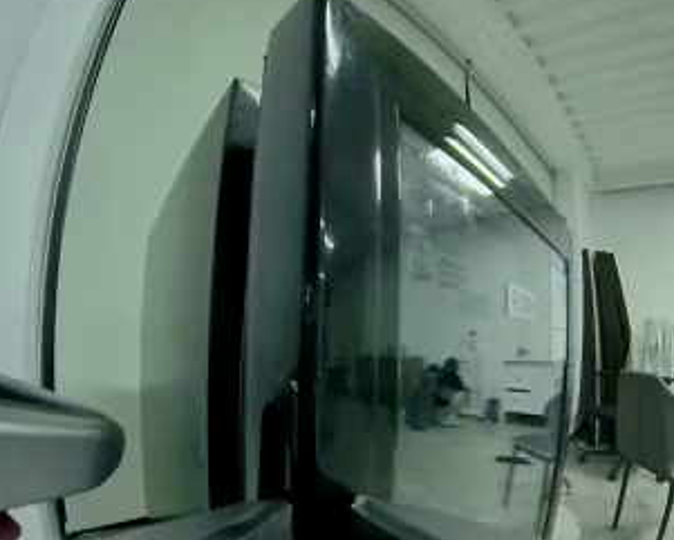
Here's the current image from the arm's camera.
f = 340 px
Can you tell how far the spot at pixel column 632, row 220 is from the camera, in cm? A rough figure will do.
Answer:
332 centimeters or so.
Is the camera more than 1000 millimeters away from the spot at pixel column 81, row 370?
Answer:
No
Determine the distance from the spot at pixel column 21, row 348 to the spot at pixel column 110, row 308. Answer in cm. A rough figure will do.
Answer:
Estimated: 24 centimeters.
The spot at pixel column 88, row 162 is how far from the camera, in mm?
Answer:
About 658 millimeters from the camera.
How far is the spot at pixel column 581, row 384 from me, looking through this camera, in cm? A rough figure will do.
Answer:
It's 282 centimeters away.
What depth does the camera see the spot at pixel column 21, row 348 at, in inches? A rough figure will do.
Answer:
Its depth is about 16 inches.
